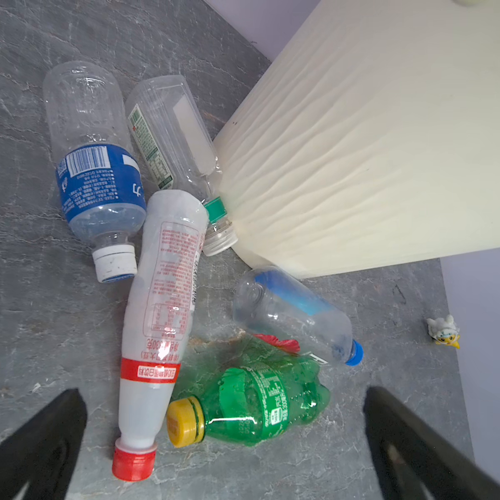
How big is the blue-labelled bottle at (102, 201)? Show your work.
Actual size ≈ 16.2 cm
Endpoints: (76, 61), (117, 279)
Apparent size = √((117 − 76)² + (279 − 61)²) = 222 px
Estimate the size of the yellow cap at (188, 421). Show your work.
Actual size ≈ 2.9 cm
Endpoints: (167, 427), (203, 417)
Apparent size = √((203 − 167)² + (427 − 417)²) = 37 px
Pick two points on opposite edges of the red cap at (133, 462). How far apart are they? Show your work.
Actual size ≈ 2.9 cm
Endpoints: (113, 459), (153, 465)
Apparent size = √((153 − 113)² + (465 − 459)²) = 40 px
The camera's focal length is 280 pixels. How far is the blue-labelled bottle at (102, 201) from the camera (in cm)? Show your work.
Depth = focal length × actual size ÷ apparent size = 280 × 16.2 ÷ 222 = 20.4 cm
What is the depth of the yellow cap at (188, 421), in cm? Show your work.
Depth = focal length × actual size ÷ apparent size = 280 × 2.9 ÷ 37 = 21.9 cm
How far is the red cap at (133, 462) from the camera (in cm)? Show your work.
Depth = focal length × actual size ÷ apparent size = 280 × 2.9 ÷ 40 = 20.3 cm
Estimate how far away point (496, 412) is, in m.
0.553
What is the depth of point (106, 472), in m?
0.212
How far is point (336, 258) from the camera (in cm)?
26.2
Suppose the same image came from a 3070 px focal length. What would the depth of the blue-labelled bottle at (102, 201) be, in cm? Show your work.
Depth = focal length × actual size ÷ apparent size = 3070 × 16.2 ÷ 222 = 224.0 cm
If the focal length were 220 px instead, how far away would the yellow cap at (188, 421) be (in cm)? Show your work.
Depth = focal length × actual size ÷ apparent size = 220 × 2.9 ÷ 37 = 17.2 cm
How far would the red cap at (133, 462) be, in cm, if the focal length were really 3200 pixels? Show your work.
Depth = focal length × actual size ÷ apparent size = 3200 × 2.9 ÷ 40 = 232.0 cm
